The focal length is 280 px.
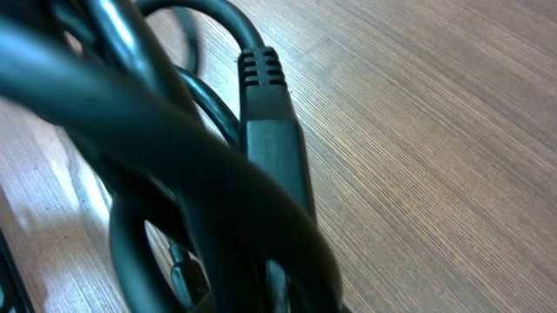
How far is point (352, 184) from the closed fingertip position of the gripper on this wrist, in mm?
213

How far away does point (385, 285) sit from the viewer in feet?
0.847

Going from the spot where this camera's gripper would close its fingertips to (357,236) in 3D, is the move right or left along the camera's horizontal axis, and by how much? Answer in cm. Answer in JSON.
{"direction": "right", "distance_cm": 8.0}

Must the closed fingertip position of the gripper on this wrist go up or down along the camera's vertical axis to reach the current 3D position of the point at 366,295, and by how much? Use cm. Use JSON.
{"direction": "down", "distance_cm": 9.3}

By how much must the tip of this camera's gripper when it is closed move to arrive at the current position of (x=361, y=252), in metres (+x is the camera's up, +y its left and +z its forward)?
(-0.058, -0.083, 0.175)

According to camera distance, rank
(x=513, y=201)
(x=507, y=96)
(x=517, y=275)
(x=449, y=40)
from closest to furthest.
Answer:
(x=517, y=275), (x=513, y=201), (x=507, y=96), (x=449, y=40)

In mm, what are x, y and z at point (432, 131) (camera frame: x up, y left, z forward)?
(26, -168, 301)

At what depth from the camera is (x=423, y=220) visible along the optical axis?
27.3cm

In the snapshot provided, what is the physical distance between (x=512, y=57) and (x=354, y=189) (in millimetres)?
240

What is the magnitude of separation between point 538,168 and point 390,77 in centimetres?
17.1

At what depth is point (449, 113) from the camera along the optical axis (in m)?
0.305

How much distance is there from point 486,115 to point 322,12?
232 mm

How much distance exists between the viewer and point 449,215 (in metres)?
0.271

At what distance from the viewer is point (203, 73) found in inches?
14.28

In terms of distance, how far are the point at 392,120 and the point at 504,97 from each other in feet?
0.403

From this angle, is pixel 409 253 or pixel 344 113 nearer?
pixel 409 253

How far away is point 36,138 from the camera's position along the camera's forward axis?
364 mm

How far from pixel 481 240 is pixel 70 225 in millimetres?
429

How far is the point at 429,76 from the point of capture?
323 mm

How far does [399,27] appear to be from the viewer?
0.350 metres

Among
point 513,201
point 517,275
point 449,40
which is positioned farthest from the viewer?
point 449,40

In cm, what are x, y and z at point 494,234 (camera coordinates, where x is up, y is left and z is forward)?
(-7.4, -20.5, 26.1)

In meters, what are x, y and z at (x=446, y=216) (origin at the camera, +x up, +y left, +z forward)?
(-0.059, -0.166, 0.271)

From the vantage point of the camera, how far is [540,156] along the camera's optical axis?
27.9 centimetres

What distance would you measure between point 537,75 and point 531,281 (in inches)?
8.57

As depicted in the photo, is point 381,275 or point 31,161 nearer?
point 381,275

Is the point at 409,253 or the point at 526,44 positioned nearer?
the point at 409,253
